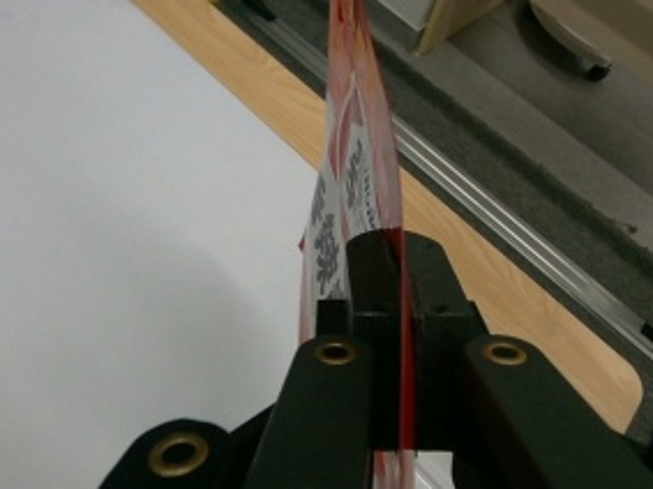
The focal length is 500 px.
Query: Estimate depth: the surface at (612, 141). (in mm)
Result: 1494 mm
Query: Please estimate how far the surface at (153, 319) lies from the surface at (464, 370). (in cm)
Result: 33 cm
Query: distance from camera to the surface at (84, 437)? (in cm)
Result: 32 cm
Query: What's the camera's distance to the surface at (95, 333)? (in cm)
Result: 36 cm
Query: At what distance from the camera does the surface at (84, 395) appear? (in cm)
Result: 33 cm
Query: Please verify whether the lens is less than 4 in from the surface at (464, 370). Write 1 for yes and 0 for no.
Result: 1
